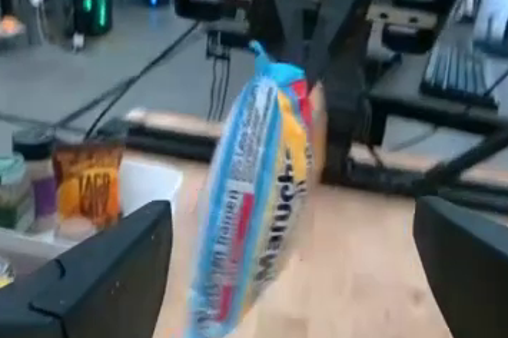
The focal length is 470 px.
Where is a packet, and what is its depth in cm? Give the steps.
Position in the image: (86, 162)
Endpoints: (57, 189), (118, 189)
Size in pixels = 118 - 57 = 61 px
Actual size ≈ 6.0 cm
Distance = focal length × actual size / size in pixels = 470 × 6.0 / 61 = 46.2 cm
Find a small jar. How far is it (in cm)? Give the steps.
Position in the image: (3, 199)
Endpoints: (4, 156), (4, 227)
Size in pixels = 227 - 156 = 71 px
Actual size ≈ 6.7 cm
Distance = focal length × actual size / size in pixels = 470 × 6.7 / 71 = 44.4 cm
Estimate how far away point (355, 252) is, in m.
0.558
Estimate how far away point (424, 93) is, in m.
0.981
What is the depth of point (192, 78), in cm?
386.9
